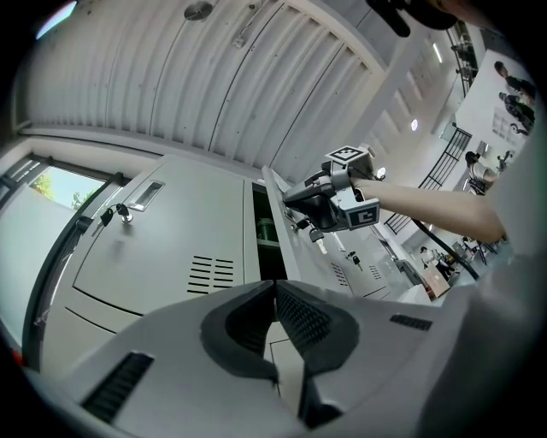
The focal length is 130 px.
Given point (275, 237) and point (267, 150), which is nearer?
point (275, 237)

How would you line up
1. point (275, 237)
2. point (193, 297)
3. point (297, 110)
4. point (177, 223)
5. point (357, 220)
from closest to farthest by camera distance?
point (193, 297) < point (357, 220) < point (177, 223) < point (275, 237) < point (297, 110)

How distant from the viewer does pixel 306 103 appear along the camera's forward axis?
104.9 centimetres

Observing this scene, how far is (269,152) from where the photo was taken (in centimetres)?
138.1

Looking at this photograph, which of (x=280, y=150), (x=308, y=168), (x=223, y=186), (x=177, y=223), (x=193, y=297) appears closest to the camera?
(x=193, y=297)

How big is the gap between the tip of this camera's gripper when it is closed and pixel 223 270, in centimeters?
12.4

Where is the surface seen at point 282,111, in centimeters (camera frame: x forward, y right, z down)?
(109.1, 8.8, -108.9)

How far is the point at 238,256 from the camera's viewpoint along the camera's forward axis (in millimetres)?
224

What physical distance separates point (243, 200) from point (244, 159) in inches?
48.89

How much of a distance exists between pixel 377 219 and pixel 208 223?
0.973ft

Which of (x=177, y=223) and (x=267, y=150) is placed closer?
(x=177, y=223)

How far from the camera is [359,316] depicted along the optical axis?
0.049m

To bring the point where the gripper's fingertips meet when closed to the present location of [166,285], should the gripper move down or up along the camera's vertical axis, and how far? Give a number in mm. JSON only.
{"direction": "down", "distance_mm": 36}

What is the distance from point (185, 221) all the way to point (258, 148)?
136.2cm

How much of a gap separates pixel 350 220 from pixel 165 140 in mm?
1696

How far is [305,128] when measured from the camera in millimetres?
1240

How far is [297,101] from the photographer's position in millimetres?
1032

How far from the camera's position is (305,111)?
3.646 feet

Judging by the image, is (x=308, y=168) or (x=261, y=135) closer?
(x=261, y=135)

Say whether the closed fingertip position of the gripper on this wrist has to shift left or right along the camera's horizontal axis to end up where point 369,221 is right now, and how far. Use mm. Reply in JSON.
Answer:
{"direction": "right", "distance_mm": 138}

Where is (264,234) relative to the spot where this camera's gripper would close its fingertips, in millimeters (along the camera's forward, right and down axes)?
(335, -40, 3)

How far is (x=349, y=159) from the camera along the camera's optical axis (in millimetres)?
194

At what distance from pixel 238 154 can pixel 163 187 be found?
50.61 inches

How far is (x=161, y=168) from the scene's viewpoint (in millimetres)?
274

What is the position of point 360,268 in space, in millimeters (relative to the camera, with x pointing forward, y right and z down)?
(389, 304, 175)

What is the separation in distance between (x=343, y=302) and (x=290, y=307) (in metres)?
0.039

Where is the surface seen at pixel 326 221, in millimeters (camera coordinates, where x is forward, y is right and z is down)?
(235, 101, 6)
